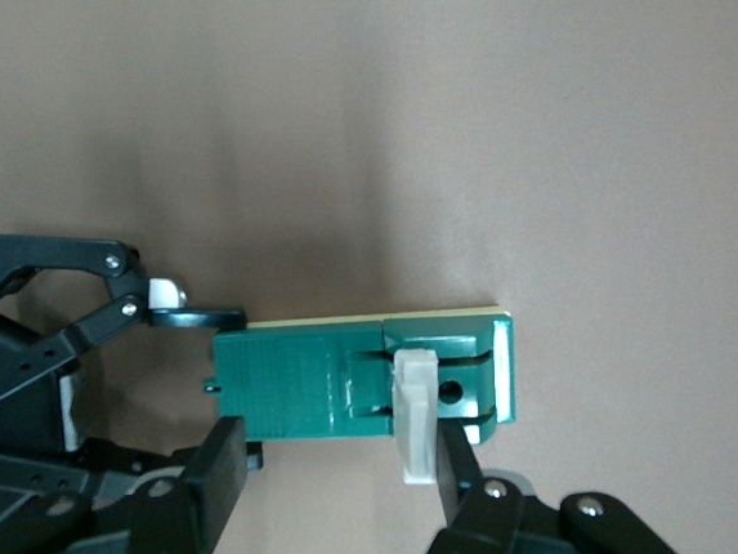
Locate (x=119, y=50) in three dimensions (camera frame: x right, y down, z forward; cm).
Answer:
(-11.1, -10.1, 21.8)

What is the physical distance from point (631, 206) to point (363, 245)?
0.12m

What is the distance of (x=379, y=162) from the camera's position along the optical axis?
0.22 m

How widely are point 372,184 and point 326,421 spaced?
0.10m

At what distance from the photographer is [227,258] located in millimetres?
223

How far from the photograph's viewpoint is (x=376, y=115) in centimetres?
21.8

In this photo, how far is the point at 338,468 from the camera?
0.748 ft

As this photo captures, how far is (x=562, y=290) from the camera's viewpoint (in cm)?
22.1

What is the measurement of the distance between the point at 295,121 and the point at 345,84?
2.7 cm

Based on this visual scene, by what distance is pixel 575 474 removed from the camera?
22.7 centimetres

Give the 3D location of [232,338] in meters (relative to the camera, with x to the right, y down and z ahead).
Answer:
(-0.054, 0.024, 0.196)

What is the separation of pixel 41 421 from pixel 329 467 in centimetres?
11.7

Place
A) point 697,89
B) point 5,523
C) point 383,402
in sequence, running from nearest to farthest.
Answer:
point 5,523 → point 383,402 → point 697,89

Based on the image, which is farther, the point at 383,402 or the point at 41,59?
the point at 41,59

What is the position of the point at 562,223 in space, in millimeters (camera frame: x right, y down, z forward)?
(85, -24, 220)

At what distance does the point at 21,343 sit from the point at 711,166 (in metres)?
0.29

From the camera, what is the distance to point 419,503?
0.23 meters

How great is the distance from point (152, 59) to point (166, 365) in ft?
0.45

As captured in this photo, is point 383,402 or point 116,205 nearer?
point 383,402

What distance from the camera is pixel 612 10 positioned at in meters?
0.21

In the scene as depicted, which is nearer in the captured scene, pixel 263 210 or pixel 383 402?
pixel 383 402

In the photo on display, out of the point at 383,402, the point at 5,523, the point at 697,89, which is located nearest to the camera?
the point at 5,523

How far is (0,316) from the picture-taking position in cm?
19.0
